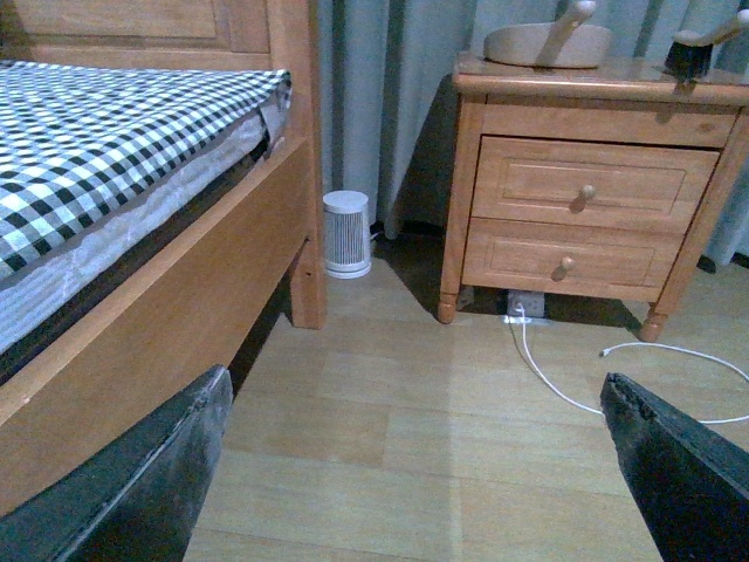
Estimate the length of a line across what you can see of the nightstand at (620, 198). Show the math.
Physical span: about 44.5 cm
Endpoints: (452, 187), (722, 206)
Span in the image = sqrt((722 - 452)^2 + (206 - 187)^2) = 271 px
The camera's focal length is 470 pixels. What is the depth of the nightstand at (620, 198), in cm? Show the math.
Depth = focal length * physical span / span in the image = 470 * 44.5 / 271 = 77.2 cm
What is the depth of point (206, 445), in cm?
8.7
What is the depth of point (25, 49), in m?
0.743
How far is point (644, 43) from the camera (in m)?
0.948
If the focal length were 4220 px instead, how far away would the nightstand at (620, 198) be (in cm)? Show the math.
Depth = focal length * physical span / span in the image = 4220 * 44.5 / 271 = 693.0 cm
